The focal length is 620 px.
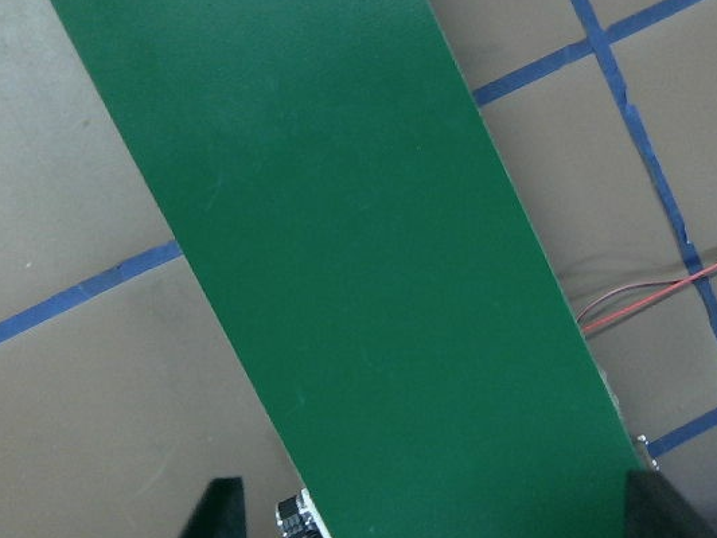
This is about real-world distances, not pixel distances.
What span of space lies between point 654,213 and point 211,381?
27.5 cm

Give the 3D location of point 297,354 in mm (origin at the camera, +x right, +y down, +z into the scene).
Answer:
(-27, 39, 285)

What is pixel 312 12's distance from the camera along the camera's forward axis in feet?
0.898

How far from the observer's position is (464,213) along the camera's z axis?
283 mm

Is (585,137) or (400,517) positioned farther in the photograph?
(585,137)

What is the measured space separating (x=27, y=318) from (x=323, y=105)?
20.9 cm

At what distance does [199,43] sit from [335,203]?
0.296 ft

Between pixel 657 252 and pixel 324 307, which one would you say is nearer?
pixel 324 307

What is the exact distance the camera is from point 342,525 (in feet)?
0.963

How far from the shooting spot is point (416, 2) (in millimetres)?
274

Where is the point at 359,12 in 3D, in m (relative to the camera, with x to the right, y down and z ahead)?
(0.001, -0.113, 0.274)

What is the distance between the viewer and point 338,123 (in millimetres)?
278

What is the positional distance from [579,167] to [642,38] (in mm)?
82

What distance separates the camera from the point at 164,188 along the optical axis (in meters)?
0.276

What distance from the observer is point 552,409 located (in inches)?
11.58

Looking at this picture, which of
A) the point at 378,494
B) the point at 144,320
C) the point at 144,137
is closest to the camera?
the point at 144,137

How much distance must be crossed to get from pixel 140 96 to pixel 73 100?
0.095 metres

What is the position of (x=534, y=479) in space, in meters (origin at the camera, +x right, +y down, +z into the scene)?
(0.085, 0.101, 0.298)

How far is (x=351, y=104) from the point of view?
0.277 metres

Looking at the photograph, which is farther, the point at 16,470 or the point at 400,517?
the point at 16,470

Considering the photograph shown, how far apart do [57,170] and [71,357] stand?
10.4 centimetres

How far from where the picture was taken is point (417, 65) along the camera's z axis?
0.907 feet

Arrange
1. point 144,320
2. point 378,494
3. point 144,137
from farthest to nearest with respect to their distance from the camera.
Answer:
point 144,320 > point 378,494 > point 144,137
